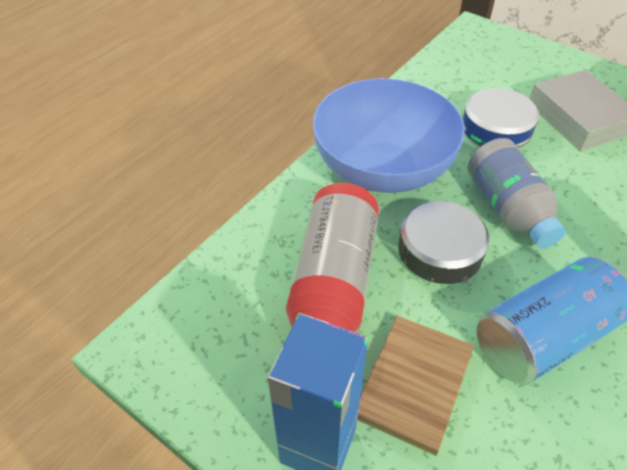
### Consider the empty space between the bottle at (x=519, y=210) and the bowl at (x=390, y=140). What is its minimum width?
0.6 inches.

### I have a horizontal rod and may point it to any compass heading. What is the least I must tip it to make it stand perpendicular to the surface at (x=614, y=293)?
61°.

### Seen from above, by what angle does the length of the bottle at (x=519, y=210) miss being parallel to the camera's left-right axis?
73°.

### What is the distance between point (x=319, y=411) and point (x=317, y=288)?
5.7 inches.

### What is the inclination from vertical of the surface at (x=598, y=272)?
81°.

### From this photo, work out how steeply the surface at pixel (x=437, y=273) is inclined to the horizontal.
90°.

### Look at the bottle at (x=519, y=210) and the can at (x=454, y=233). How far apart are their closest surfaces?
1.0 inches.

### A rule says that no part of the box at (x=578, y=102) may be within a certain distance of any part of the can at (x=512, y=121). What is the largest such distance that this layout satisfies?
1.0 inches.

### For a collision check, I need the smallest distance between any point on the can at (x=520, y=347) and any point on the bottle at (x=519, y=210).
1.5 inches.

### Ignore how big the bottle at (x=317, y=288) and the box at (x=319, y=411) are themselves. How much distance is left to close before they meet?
0.6 inches.

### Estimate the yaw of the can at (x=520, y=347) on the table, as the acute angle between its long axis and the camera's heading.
60°.

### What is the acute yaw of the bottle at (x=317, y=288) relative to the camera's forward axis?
11°.

